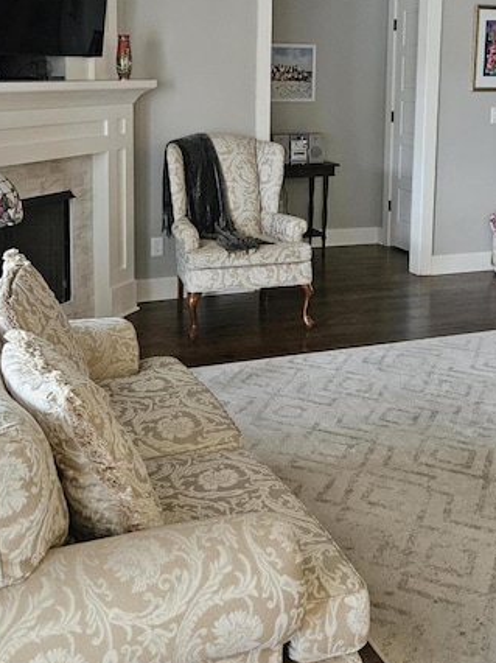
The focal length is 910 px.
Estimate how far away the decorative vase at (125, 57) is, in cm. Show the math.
Edges: (124, 33), (123, 80)
Physical size ≈ 26.5 cm
Apparent size = √((124 - 123)² + (80 - 33)²) = 47 px
Distance = focal length × physical size / apparent size = 910 × 26.5 / 47 = 513.1 cm
